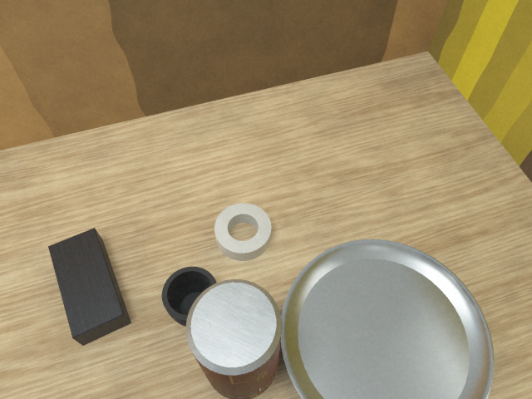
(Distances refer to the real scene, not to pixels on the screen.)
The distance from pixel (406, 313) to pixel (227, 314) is 8.0 inches.
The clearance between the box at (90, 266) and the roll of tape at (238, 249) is 4.2 inches.
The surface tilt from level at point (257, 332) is 0 deg.
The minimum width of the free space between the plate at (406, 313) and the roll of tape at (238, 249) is 1.8 inches.
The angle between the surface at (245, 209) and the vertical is 90 deg.
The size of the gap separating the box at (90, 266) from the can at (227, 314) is 3.1 inches.
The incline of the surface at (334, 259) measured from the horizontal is 26 deg.
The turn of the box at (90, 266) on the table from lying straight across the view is 63 deg.
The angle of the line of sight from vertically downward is 32 deg.
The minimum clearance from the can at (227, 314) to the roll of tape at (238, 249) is 2.7 inches.
